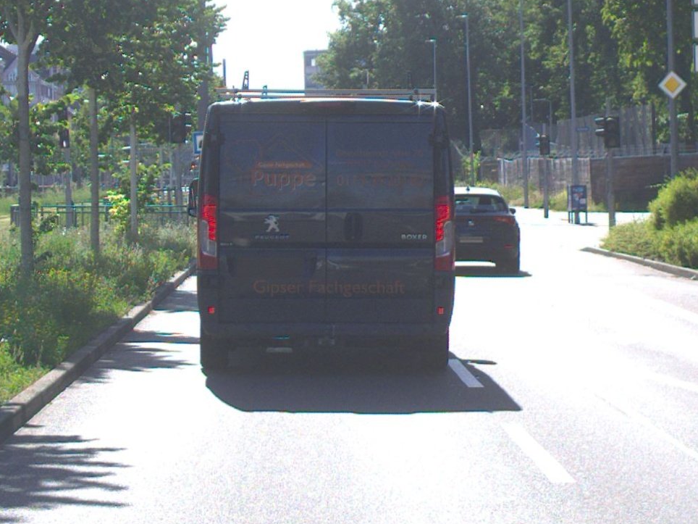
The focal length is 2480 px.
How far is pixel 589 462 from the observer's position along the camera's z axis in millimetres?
13521

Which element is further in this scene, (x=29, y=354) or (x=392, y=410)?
(x=29, y=354)

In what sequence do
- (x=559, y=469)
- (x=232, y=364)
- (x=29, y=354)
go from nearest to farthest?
(x=559, y=469) < (x=29, y=354) < (x=232, y=364)

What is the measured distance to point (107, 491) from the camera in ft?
40.1

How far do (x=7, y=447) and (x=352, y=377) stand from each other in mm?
6056

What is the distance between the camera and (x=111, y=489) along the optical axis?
12250 millimetres

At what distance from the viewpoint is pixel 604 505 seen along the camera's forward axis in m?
11.7

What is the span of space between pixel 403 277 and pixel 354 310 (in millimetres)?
446

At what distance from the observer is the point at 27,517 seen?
442 inches

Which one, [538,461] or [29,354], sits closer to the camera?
[538,461]

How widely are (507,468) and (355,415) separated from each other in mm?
3144

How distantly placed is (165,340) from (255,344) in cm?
494

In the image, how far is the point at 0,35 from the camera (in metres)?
24.9

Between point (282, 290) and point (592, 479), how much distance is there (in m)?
6.38

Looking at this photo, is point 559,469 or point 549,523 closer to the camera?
point 549,523

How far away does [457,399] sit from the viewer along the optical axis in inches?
687

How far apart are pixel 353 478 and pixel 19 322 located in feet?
23.0

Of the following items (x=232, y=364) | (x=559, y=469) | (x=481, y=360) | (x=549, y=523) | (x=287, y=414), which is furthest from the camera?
(x=481, y=360)

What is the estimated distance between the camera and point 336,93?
1924 cm

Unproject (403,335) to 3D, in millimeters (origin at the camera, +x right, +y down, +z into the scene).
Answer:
(413, 553, 18724)

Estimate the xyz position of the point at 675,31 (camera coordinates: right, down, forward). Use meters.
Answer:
(6.85, -4.80, 52.12)

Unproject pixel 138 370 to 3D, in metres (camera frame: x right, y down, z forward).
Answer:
(-1.69, 0.87, 19.96)

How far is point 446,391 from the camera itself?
18120mm
